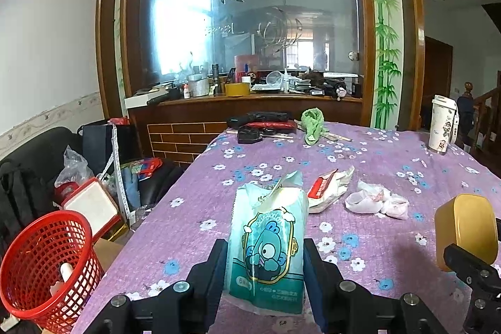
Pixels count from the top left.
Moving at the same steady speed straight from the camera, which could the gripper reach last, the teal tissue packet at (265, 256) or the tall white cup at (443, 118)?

the tall white cup

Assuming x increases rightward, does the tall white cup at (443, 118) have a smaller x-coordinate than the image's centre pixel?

no

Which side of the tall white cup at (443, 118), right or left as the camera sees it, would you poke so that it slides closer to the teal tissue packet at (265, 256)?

right

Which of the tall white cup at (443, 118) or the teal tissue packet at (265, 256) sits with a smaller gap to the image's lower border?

the teal tissue packet

